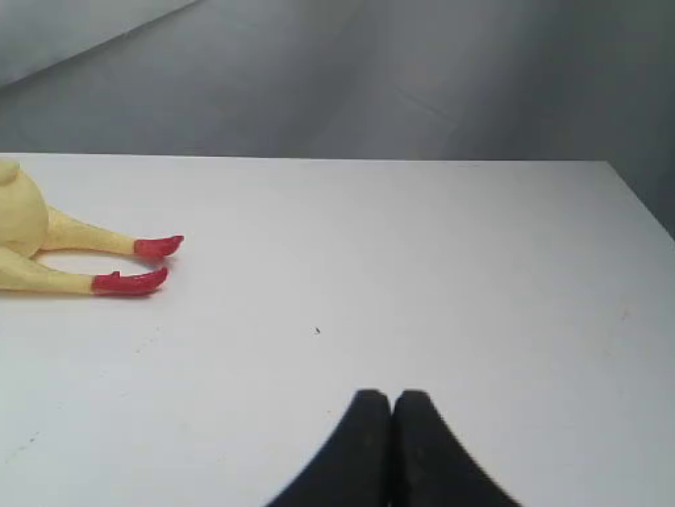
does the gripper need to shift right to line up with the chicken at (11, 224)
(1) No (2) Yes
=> (1) No
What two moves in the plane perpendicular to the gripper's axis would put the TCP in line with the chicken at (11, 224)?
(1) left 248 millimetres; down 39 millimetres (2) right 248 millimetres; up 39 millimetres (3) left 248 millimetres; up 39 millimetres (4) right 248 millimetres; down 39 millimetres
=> (1) left 248 millimetres; down 39 millimetres
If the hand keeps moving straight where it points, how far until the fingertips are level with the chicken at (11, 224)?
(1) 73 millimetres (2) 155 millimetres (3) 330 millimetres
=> (3) 330 millimetres
